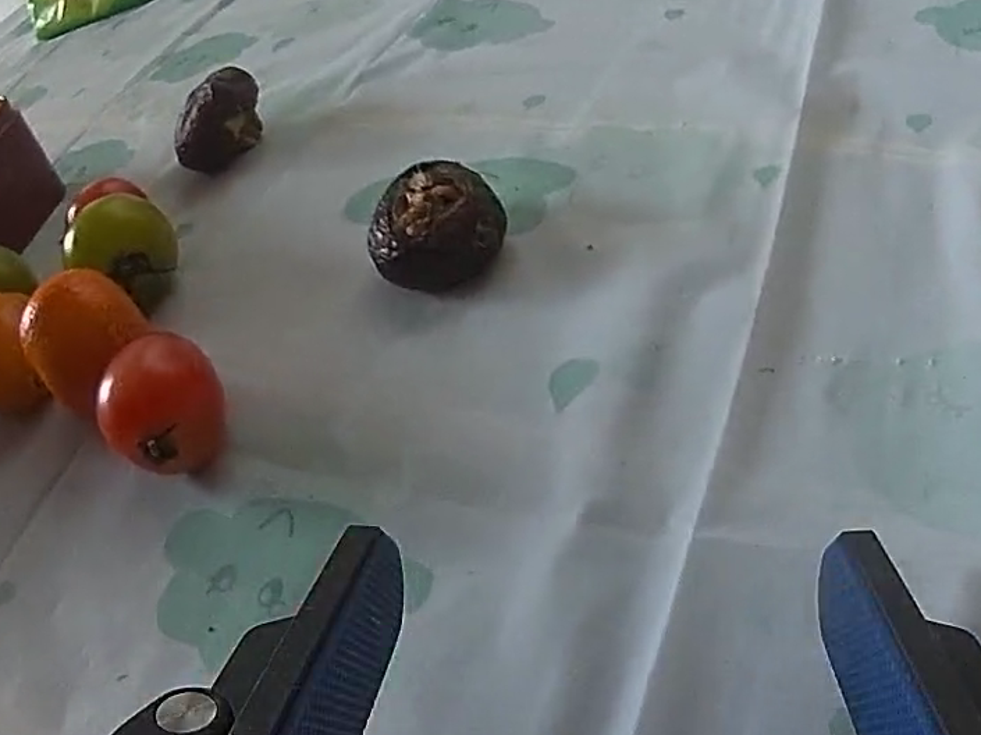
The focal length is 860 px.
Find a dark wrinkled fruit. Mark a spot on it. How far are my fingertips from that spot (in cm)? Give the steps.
Where the fingertips would meet: at (613, 557), depth ≈ 12.9 cm
Dark wrinkled fruit: at (436, 223), depth ≈ 20.6 cm
Forward = object depth − fingertip depth = 20.6 − 12.9 = 7.7 cm
Right of the fingertips ≈ -4.3 cm
Down from the fingertips ≈ -6.0 cm
Straight-line distance = √(forward² + right² + down²) = √(7.7² + (-4.3)² + (-6.0)²) = 10.7 cm
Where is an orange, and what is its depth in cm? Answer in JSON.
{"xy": [81, 316], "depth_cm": 18.6}
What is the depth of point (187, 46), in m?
0.405
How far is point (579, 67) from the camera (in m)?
0.283
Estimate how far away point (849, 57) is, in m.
0.256
